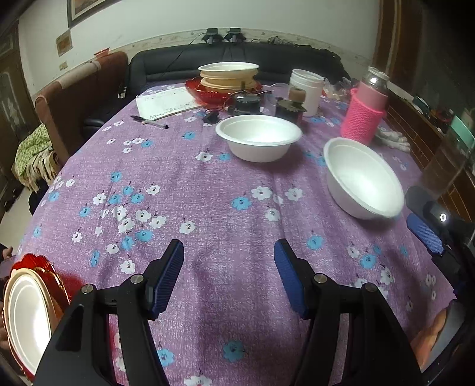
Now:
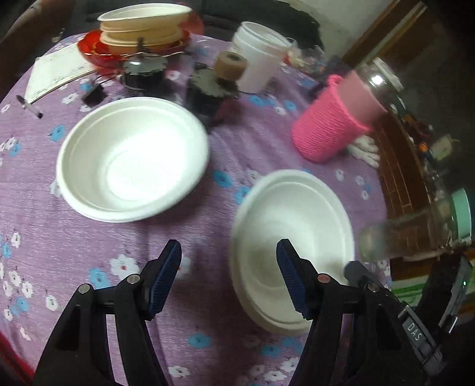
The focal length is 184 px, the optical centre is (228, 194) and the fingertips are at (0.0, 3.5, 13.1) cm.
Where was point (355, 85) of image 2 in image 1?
[364, 89]
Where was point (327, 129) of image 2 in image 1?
[359, 121]
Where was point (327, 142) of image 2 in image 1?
[362, 130]
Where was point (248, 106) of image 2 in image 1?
[310, 122]
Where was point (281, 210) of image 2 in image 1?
[346, 167]
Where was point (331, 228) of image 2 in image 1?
[384, 178]
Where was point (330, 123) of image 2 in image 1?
[359, 116]
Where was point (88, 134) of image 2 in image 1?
[226, 129]
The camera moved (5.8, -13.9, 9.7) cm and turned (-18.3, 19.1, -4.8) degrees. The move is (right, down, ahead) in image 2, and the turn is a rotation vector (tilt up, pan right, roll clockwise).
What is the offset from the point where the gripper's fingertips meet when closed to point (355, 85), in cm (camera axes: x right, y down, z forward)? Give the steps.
Match in image 1: (364, 89)
Lens distortion: too large to triangulate
Depth by eye ≈ 14.2 cm
Right of the camera ≈ 14.5 cm
Down from the camera ≈ -12.4 cm
From the fingertips = (right, down, depth) − fingertips = (14.5, -12.4, 14.2) − (0.0, 3.5, 13.1) = (14.5, -15.9, 1.1) cm
Would closing now pinch that exact spot? no
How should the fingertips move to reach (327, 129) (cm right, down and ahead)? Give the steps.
Match in image 1: (359, 121)
Lens distortion: too large to triangulate
Depth by eye ≈ 19.8 cm
Right of the camera ≈ 12.7 cm
Down from the camera ≈ -8.3 cm
From the fingertips = (right, down, depth) − fingertips = (12.7, -8.3, 19.8) − (0.0, 3.5, 13.1) = (12.7, -11.8, 6.7) cm
Would closing now pinch that exact spot? no
